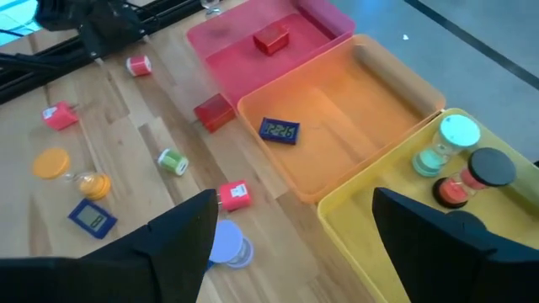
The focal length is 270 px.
To extend this photo's scene beyond the gripper, continuing away from the blue clock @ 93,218, should I add canvas on the left or right edge?
Answer:
Right
To drag the yellow tray @ 502,205 toward the centre of the photo, which way should it be pulled, left or right?
Answer:
Left
